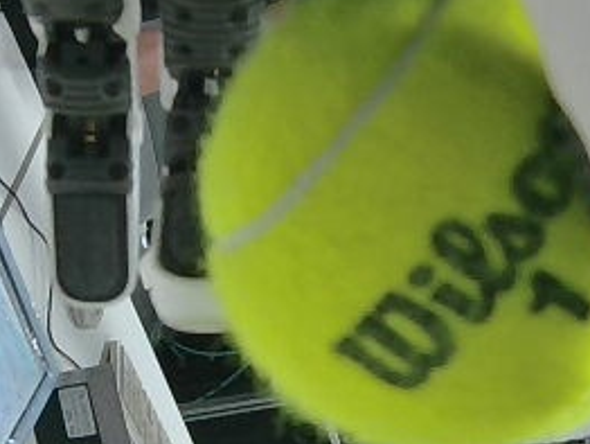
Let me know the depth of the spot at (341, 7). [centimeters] 9.8 centimeters
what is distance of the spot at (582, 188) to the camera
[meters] 0.098 meters
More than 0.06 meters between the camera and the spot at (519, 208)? Yes
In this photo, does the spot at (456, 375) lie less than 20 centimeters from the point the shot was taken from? Yes
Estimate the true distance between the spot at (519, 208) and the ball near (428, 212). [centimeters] 0.8 centimeters
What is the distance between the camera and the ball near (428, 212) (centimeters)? 9.9 centimeters
